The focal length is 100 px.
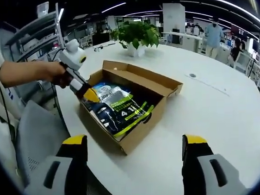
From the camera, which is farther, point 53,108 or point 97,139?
point 53,108

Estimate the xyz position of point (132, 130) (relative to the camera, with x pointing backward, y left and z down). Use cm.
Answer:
(-17.0, -0.5, 6.0)

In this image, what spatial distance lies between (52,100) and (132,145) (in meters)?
2.29

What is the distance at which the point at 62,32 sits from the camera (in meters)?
3.91

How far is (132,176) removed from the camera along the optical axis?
6.71 inches

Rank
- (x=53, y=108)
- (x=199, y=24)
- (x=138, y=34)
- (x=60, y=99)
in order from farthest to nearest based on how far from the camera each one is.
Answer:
(x=199, y=24) > (x=53, y=108) > (x=138, y=34) > (x=60, y=99)

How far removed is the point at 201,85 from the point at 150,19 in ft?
20.96

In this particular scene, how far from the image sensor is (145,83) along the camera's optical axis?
36.0 cm

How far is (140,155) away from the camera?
21.0 cm

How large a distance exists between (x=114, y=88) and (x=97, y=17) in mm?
6742

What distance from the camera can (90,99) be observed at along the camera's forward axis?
0.26 meters

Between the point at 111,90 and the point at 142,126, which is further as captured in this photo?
the point at 111,90

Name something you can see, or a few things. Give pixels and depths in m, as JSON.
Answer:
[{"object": "shoe box", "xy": [138, 137], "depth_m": 0.206}]

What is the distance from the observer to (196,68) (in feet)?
1.68

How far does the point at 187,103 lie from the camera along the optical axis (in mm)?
311

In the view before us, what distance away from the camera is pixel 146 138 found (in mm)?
243

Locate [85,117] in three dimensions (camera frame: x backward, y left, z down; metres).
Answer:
(-0.319, 0.160, 0.073)

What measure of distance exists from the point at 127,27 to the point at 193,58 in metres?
0.58
